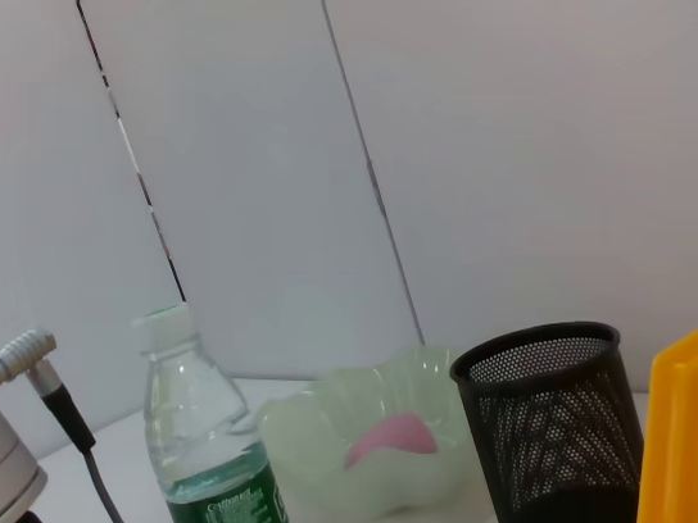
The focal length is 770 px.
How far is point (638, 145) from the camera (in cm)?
49.8
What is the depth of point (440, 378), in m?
0.611
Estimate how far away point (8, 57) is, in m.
0.904
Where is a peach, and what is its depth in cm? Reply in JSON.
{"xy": [393, 437], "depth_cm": 49.7}
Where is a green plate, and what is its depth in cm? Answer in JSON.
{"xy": [300, 430], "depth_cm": 60.0}
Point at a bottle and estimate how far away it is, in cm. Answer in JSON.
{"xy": [213, 481], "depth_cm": 39.7}
